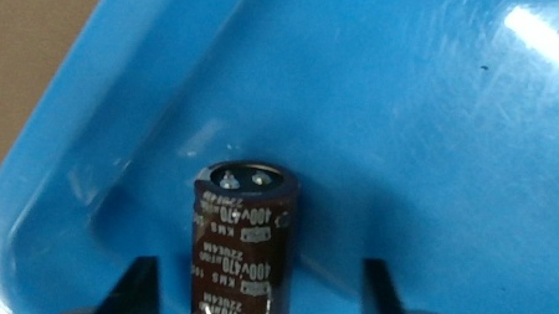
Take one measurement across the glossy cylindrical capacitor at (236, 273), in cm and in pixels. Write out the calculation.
Real size ≈ 2.7 cm
Edges: (192, 272), (289, 276)
Size in the image = sqrt((289 - 192)^2 + (276 - 272)^2) = 97 px
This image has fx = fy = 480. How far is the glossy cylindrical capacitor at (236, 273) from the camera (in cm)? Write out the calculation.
Depth = focal length * real size / size in the image = 480 * 2.7 / 97 = 13.4 cm
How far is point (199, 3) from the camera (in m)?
0.123
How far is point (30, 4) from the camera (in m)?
0.151
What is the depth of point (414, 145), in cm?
14.2
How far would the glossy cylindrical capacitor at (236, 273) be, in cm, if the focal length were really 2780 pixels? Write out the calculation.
Depth = focal length * real size / size in the image = 2780 * 2.7 / 97 = 77.4 cm
